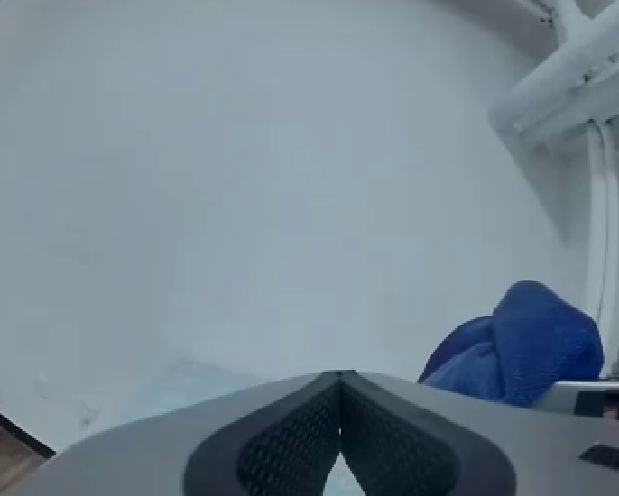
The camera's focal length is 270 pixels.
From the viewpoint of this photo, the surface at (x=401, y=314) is 905 mm away.
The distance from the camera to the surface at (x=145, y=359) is 846 mm.
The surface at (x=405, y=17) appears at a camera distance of 1009 mm.
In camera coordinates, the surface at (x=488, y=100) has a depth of 1000 mm.
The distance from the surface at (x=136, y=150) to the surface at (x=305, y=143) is 633 mm.
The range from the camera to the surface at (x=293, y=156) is 925 mm.
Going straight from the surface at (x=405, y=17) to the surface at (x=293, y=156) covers 940 mm.
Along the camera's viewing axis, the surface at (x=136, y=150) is 900 mm out.
